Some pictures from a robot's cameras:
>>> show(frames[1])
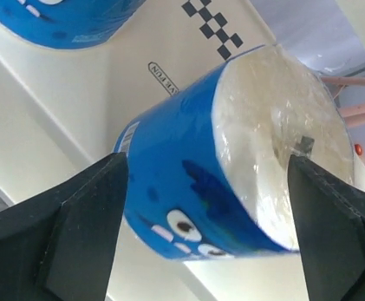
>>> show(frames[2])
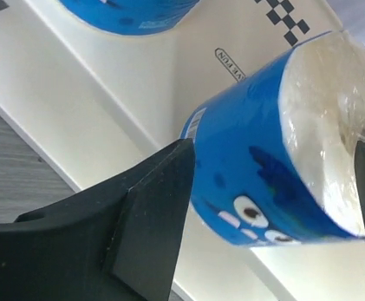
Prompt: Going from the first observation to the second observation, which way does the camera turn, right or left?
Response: Left.

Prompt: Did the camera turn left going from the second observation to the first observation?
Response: No.

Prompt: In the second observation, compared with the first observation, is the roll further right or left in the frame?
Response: Right.

